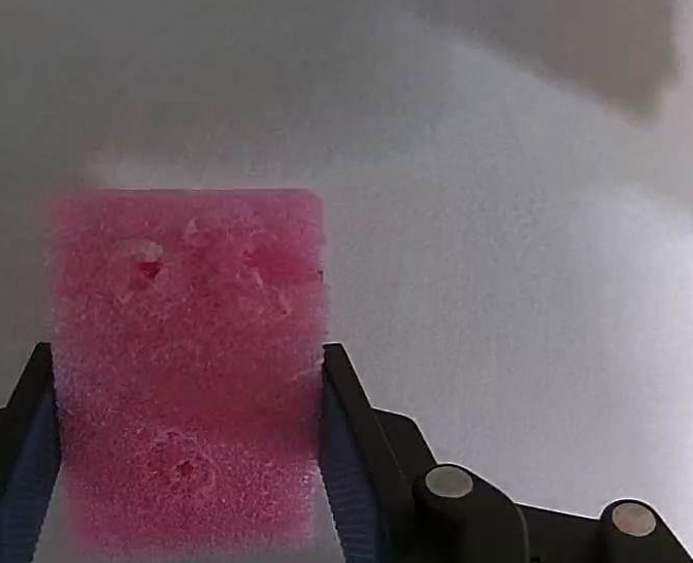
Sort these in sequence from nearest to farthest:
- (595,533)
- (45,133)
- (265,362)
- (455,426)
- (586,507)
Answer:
(595,533), (265,362), (45,133), (455,426), (586,507)

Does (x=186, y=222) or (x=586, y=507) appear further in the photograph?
(x=586, y=507)

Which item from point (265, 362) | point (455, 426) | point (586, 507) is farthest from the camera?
point (586, 507)

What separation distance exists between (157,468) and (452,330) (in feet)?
0.35

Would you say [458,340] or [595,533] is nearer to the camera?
[595,533]

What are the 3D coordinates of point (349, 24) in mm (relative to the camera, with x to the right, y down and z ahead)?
(3, -67, 159)

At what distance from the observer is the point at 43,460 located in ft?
0.29

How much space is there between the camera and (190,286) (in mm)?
97

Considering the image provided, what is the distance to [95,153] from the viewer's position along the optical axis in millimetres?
145

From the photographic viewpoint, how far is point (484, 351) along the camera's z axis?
7.52 inches

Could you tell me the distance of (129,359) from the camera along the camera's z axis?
96 millimetres

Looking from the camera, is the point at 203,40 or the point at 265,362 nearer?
the point at 265,362

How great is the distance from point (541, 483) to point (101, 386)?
0.17m

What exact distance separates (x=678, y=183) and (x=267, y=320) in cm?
17.5

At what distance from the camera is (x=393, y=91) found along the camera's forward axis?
16.7cm

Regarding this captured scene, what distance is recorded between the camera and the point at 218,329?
0.326 feet

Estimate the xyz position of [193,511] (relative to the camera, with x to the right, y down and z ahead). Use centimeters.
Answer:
(-2.5, 4.1, 10.5)

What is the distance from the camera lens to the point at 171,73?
0.484 ft

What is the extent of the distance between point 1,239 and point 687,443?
26.3 centimetres

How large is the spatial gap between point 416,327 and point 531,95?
0.250ft

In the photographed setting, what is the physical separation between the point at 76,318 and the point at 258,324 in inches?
1.13

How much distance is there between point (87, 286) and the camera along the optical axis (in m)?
0.09

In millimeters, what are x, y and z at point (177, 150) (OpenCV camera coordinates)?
(-42, -33, 152)
